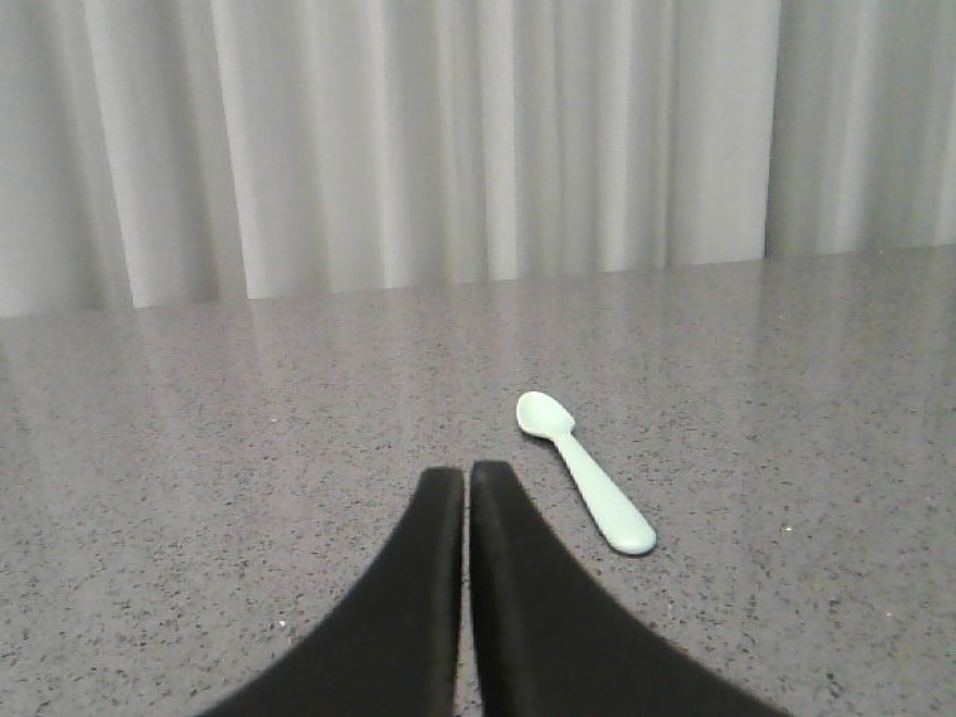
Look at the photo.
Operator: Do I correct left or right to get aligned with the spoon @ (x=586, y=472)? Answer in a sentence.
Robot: Relative to the end effector, the spoon @ (x=586, y=472) falls on the right.
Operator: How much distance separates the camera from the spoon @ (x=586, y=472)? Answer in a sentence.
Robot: The depth of the spoon @ (x=586, y=472) is 37.5 cm.
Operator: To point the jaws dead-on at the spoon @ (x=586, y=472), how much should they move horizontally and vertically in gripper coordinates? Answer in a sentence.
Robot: Aligning the claw with the spoon @ (x=586, y=472) in the tool frame takes 6.6 cm to the right and 13.5 cm down.
